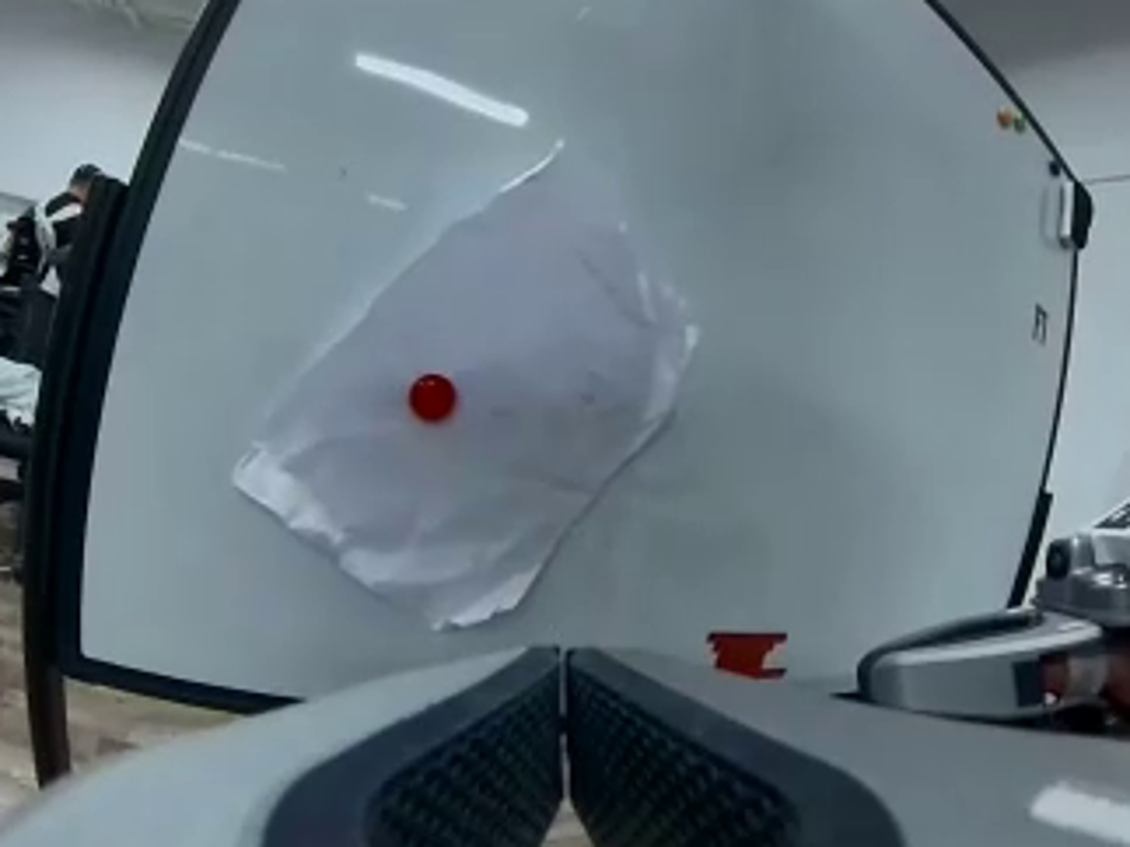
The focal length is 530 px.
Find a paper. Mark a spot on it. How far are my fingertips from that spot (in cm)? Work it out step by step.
Where the fingertips would meet: pixel (598, 638), depth ≈ 11.0 cm
Paper: pixel (481, 393), depth ≈ 35.4 cm
Forward = object depth − fingertip depth = 35.4 − 11.0 = 24.4 cm
Right of the fingertips ≈ -6.3 cm
Down from the fingertips ≈ -5.5 cm
Distance = √(forward² + right² + down²) = √(24.4² + (-6.3)² + (-5.5)²) = 25.8 cm
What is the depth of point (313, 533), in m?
0.312
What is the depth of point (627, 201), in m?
0.384
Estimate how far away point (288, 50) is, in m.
0.288
